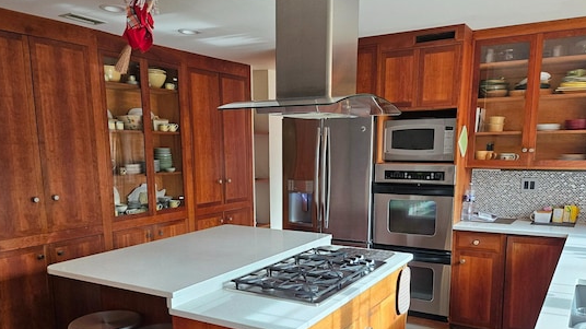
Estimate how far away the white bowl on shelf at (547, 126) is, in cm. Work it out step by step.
Edge pixels: (536, 127), (560, 127)
Real size ≈ 18.6 cm
Size in pixels = 560 - 536 = 24 px
Focal length ≈ 470 px
Distance from the camera = focal length * real size / size in pixels = 470 * 18.6 / 24 = 364.2 cm
